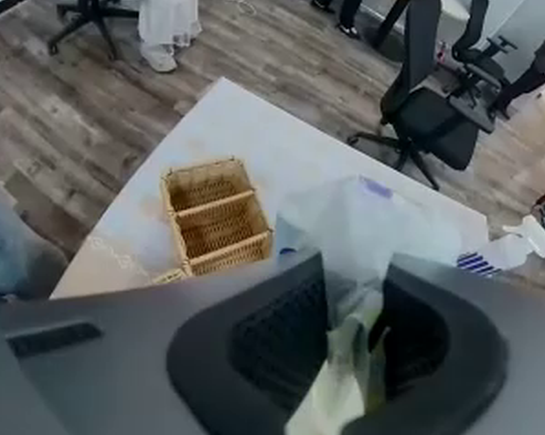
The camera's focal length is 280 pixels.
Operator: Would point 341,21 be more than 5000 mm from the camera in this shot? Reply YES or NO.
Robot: NO.
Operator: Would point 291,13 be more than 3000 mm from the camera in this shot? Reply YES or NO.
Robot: NO.
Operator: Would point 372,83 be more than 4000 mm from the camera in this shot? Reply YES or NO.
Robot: NO.
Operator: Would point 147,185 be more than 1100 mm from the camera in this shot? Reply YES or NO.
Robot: NO.
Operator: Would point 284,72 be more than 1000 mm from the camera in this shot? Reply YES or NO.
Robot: YES.
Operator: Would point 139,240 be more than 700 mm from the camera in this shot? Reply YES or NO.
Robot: NO.
